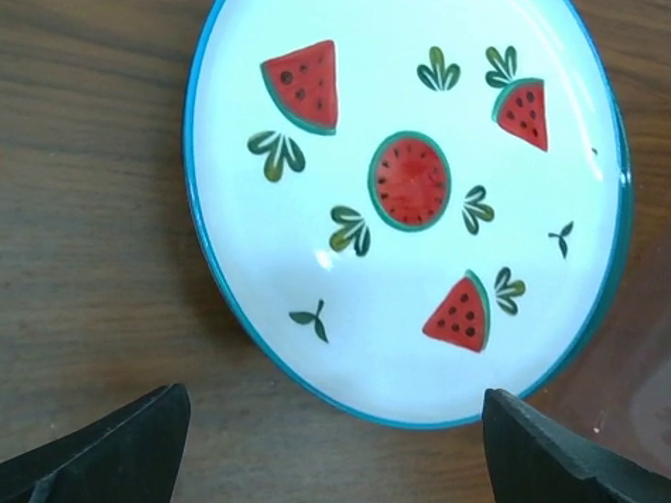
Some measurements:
| the plate at (408, 170) left-right relation to gripper | Right. |
| the plate at (408, 170) offset from the gripper tips along pointing direction | 4.4 in. |
